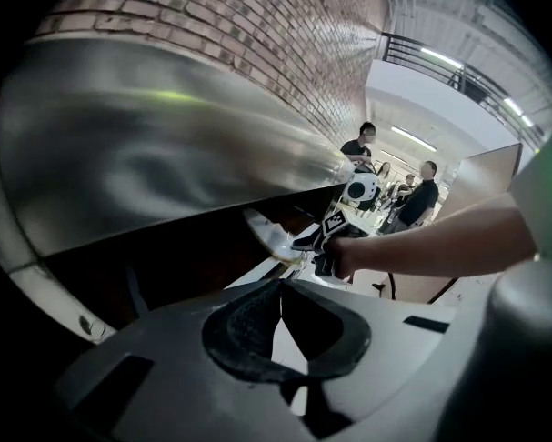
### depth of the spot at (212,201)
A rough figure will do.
That's 81 millimetres.

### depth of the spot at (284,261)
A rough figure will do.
That's 380 millimetres.

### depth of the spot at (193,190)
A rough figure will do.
That's 68 millimetres.

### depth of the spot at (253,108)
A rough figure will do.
That's 63 millimetres.

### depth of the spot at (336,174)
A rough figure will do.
That's 295 millimetres.

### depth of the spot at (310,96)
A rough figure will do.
That's 770 millimetres.

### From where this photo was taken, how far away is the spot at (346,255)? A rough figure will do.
Looks like 247 millimetres.

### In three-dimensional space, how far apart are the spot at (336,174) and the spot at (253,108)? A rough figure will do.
About 283 millimetres, straight-line.

